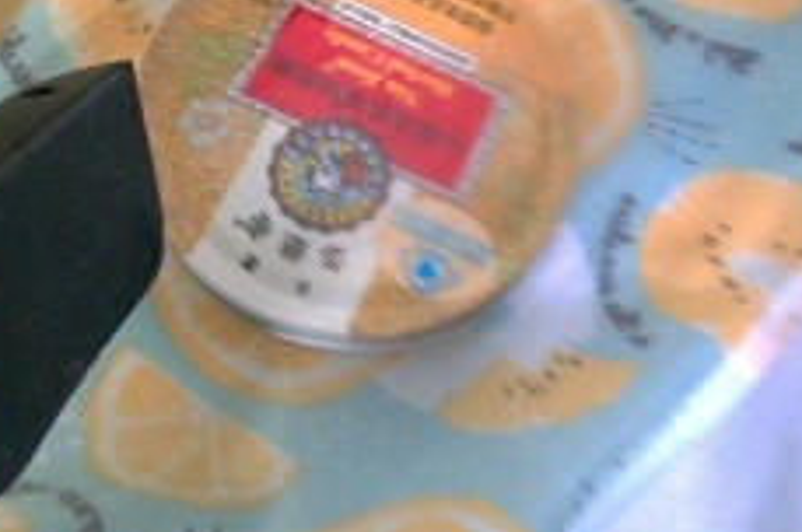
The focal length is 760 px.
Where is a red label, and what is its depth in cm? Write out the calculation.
Position in the image: (334, 75)
Edge pixels: (267, 45), (477, 143)
Span in pixels = sqrt((477 - 267)^2 + (143 - 45)^2) = 232 px
Real span ≈ 3.7 cm
Depth = focal length * real span / span in pixels = 760 * 3.7 / 232 = 12.1 cm
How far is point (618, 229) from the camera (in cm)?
14.3
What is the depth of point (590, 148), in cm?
14.8
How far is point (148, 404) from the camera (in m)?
0.117
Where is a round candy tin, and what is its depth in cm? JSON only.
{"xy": [358, 113], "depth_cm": 11.9}
